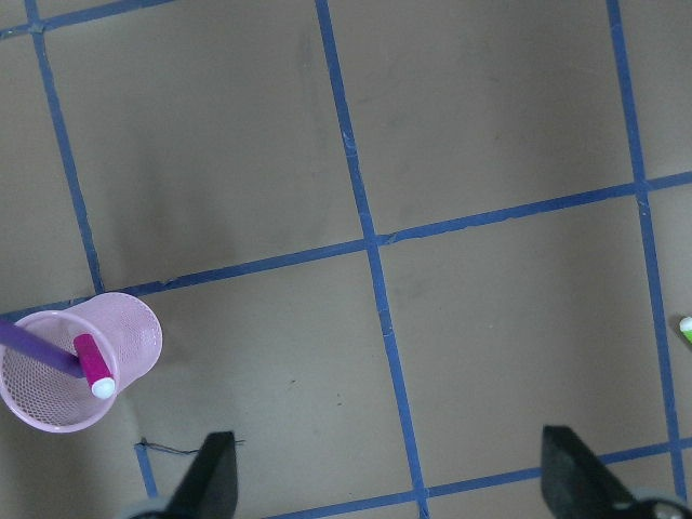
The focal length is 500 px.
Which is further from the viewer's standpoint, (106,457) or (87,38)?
(106,457)

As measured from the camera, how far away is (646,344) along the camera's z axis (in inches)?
17.68

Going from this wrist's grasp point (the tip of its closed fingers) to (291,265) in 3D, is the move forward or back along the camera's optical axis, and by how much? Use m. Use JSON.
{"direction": "forward", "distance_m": 0.286}

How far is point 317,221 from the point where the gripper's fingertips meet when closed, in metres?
0.299

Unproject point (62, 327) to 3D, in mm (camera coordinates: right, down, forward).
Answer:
(-227, 53, 398)

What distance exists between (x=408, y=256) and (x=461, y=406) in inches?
5.73

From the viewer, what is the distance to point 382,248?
0.444m

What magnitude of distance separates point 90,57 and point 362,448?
0.420m

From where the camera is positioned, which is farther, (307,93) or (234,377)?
(234,377)

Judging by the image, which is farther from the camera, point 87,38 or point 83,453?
point 83,453

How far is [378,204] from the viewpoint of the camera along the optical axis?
1.442 ft

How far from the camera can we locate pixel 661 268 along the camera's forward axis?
1.448ft

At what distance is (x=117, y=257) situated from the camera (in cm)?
44.8

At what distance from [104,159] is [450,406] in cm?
37.8

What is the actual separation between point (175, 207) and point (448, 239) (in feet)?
0.791

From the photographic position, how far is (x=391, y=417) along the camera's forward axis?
46.1 centimetres

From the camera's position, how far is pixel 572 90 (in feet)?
1.396

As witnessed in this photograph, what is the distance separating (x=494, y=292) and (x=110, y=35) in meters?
0.399

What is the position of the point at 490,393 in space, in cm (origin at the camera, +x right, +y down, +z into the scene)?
(12.9, 12.1, 45.7)

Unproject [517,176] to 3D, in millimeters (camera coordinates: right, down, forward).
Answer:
(146, -72, 434)

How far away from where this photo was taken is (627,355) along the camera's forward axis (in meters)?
0.450

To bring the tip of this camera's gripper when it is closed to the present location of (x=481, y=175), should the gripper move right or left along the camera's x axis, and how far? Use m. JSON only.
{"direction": "right", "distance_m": 0.104}

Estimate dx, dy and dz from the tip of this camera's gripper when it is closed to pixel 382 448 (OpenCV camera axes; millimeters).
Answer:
(20, 117, 304)

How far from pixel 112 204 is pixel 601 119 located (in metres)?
0.430

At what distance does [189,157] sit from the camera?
0.437 metres
